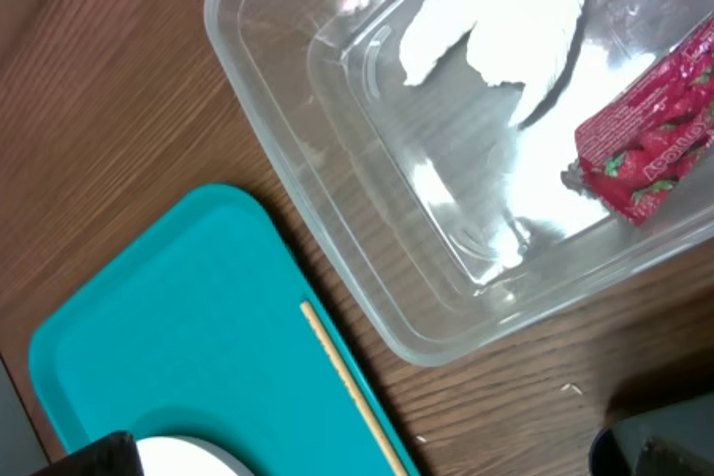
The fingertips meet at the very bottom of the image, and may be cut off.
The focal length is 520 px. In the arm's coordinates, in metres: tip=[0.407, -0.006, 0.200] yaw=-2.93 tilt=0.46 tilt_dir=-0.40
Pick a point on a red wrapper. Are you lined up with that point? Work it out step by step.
Red wrapper: pixel (645, 141)
Spot straight below the gripper: (527, 276)
Offset right in the picture ≈ 0.051 m
Offset up in the picture ≈ 0.068 m
Picture right, in the arm's axes = (cos(yaw), sin(yaw)) = (cos(-2.93), sin(-2.93)) = (-0.978, -0.210)
Picture up, in the arm's axes = (-sin(yaw), cos(yaw)) = (0.210, -0.978)
Move = offset right · picture right + offset up · picture up = 0.051 · (-0.978, -0.210) + 0.068 · (0.210, -0.978) = (-0.036, -0.077) m
New position = tip + move = (0.407, -0.006) + (-0.036, -0.077) = (0.371, -0.083) m
Length of the move = √((-0.036)² + (-0.077)²) = 0.085 m
Lined up (within 0.02 m)? 0.085 ≥ 0.02, so no
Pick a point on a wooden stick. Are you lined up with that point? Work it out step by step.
Wooden stick: pixel (306, 306)
Spot straight below the gripper: (527, 276)
Offset right in the picture ≈ -0.137 m
Offset up in the picture ≈ -0.028 m
Picture right, in the arm's axes = (cos(yaw), sin(yaw)) = (cos(-2.93), sin(-2.93)) = (-0.978, -0.210)
Picture up, in the arm's axes = (-sin(yaw), cos(yaw)) = (0.210, -0.978)
Move = offset right · picture right + offset up · picture up = -0.137 · (-0.978, -0.210) + (-0.028) · (0.210, -0.978) = (0.128, 0.056) m
New position = tip + move = (0.407, -0.006) + (0.128, 0.056) = (0.535, 0.050) m
Length of the move = √(0.128² + 0.056²) = 0.140 m
Lined up (within 0.02 m)? 0.140 ≥ 0.02, so no
